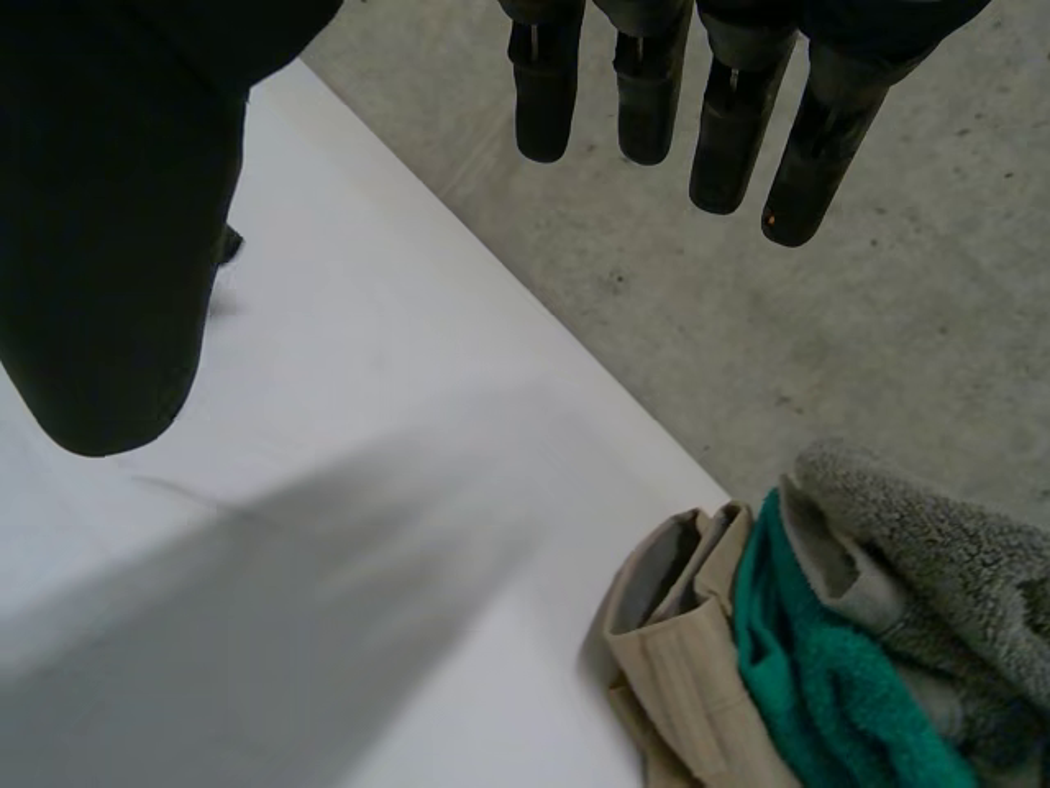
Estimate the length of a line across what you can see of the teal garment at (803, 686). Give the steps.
Real size ≈ 4.9 cm
Edges: (762, 715), (870, 640)
Size in the image = √((870 − 762)² + (715 − 640)²) = 131 px
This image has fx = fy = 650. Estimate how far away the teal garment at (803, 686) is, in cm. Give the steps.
Distance from the camera = focal length × real size / size in the image = 650 × 4.9 / 131 = 24.3 cm
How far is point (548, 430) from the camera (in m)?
0.460
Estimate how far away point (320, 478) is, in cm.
27.0
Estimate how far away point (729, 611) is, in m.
0.291
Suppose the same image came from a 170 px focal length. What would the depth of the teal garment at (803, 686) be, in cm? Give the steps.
Distance from the camera = focal length × real size / size in the image = 170 × 4.9 / 131 = 6.4 cm
